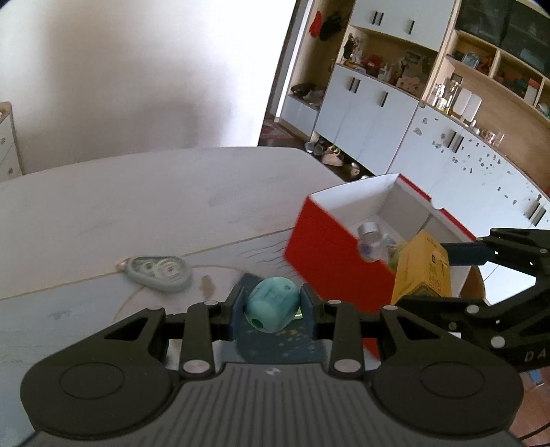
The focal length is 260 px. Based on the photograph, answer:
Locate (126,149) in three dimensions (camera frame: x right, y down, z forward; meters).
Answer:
(-0.664, -0.396, 1.025)

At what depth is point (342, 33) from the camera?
81.60 inches

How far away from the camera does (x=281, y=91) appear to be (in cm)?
270.5

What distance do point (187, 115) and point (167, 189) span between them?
32.83 inches

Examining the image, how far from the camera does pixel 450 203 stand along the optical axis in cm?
161.2

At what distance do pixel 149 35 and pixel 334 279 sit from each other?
42.97 inches

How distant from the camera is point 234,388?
2.16 inches

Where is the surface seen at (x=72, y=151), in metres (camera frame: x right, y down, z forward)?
(-0.875, -0.374, 0.864)

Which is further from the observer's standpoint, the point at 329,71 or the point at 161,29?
the point at 329,71

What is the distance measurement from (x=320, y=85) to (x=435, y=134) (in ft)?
4.982

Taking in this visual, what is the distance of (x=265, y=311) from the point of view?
0.415 feet

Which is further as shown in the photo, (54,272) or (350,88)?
(350,88)

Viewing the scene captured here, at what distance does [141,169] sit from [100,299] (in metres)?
0.289

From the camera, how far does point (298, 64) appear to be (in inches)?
97.52

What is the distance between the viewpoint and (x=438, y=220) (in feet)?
1.399

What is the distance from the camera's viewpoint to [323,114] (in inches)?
93.06

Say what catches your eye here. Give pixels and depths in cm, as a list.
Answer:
- table (144, 206): 38.6 cm
